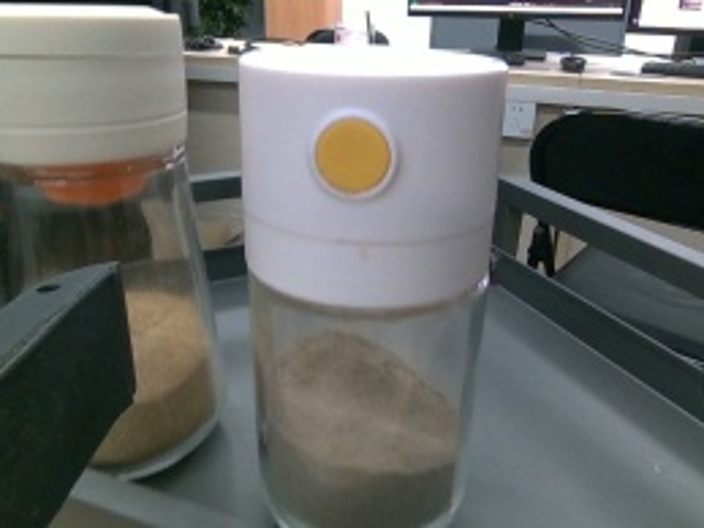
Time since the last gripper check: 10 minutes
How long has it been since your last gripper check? It has been 10 minutes since my last gripper check.
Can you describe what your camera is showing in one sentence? Two glass containers with pale lids, each partly filled with a brownish powder or granules, stand on a grey tray with raised rails, with a chair and desks holding monitors in the background.
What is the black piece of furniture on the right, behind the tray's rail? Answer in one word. Chair
Camera-to-pixel (172, 254) range? Measure in centimeters. Digits only. 20
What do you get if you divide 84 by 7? Dividing 84 by 7 gives 12.
pixel (352, 360) or pixel (680, 88) nearer to camera pixel (352, 360)
which one closer to camera, pixel (178, 453) or the upright yellow-dot jar at pixel (365, 287)? upright yellow-dot jar at pixel (365, 287)
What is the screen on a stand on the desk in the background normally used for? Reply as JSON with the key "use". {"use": "displaying images and text from a computer"}
Pixel (25, 265) is how far from the camera? Measure in centimeters. Digits only. 19
